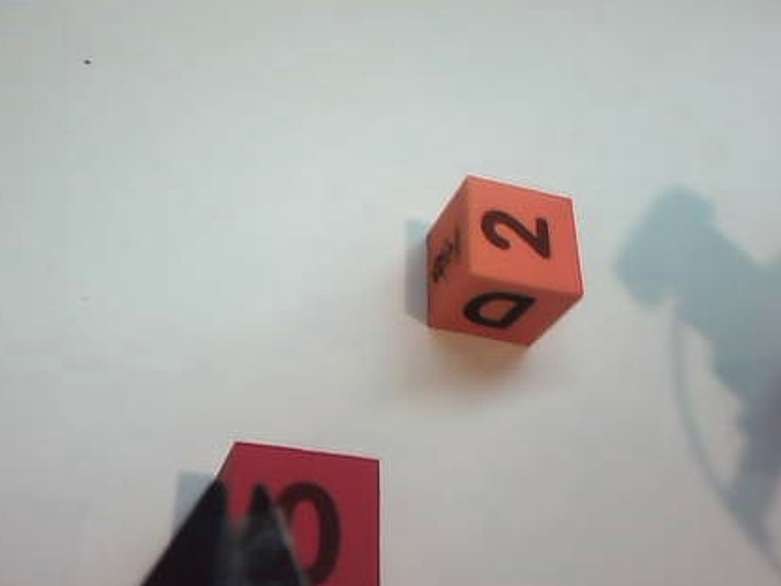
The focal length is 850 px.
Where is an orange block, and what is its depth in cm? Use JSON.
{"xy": [504, 269], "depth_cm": 35.0}
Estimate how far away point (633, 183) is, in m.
0.471
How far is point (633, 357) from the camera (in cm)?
40.2
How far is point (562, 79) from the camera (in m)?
0.508
